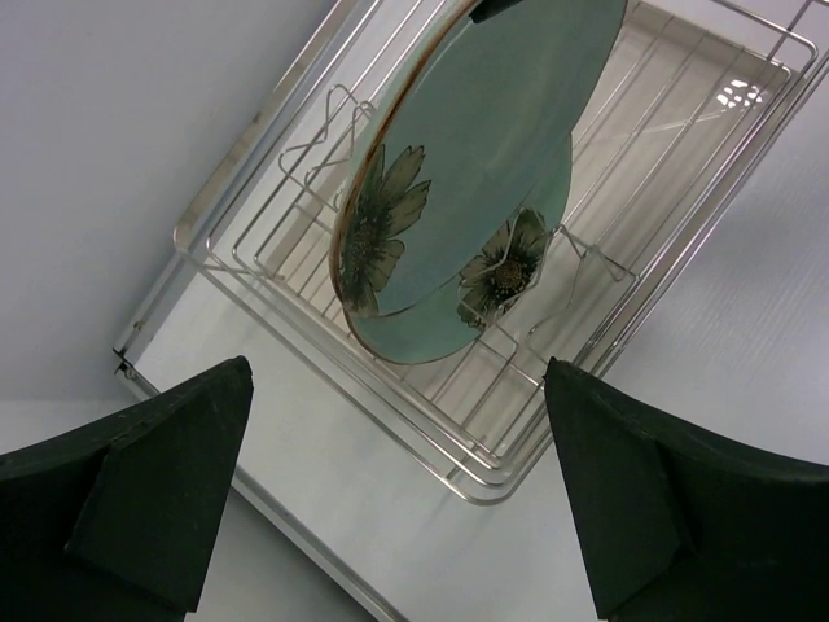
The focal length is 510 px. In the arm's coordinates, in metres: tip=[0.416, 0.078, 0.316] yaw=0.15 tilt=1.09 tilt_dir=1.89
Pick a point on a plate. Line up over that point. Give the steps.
Plate: at (450, 318)
Going straight down, the gripper lands at: (518, 396)
Offset right in the image: about -0.038 m
Offset up in the image: about 0.055 m
Image right, in the arm's axes = (cos(yaw), sin(yaw)) = (cos(0.15), sin(0.15)) = (0.989, 0.149)
Image up, in the arm's axes = (-sin(yaw), cos(yaw)) = (-0.149, 0.989)
Move = offset right * image right + offset up * image up = -0.038 * (0.989, 0.149) + 0.055 * (-0.149, 0.989) = (-0.046, 0.049) m
Target = tip + move = (0.416, 0.078) + (-0.046, 0.049) = (0.370, 0.127) m
Distance to move = sqrt((-0.046)^2 + 0.049^2) = 0.067 m
Already lined up (within 0.02 m)? 0.067 >= 0.02, so no
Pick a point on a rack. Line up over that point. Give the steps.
Rack: at (687, 109)
Going straight down, the gripper lands at: (518, 396)
Offset right in the image: about 0.151 m
Offset up in the image: about 0.234 m
Image right, in the arm's axes = (cos(yaw), sin(yaw)) = (cos(0.15), sin(0.15)) = (0.989, 0.149)
Image up, in the arm's axes = (-sin(yaw), cos(yaw)) = (-0.149, 0.989)
Move = offset right * image right + offset up * image up = 0.151 * (0.989, 0.149) + 0.234 * (-0.149, 0.989) = (0.114, 0.254) m
Target = tip + move = (0.416, 0.078) + (0.114, 0.254) = (0.530, 0.332) m
Distance to move = sqrt(0.114^2 + 0.254^2) = 0.278 m
Already lined up (within 0.02 m)? 0.278 >= 0.02, so no
